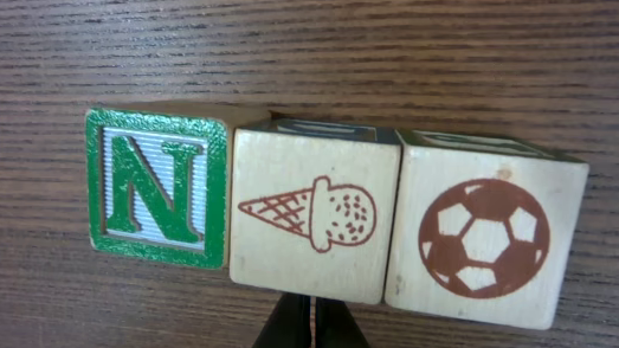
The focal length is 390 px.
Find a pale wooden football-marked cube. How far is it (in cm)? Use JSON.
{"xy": [490, 191], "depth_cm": 6.3}
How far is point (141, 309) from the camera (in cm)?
11.7
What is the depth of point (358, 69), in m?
0.093
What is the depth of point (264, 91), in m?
0.098
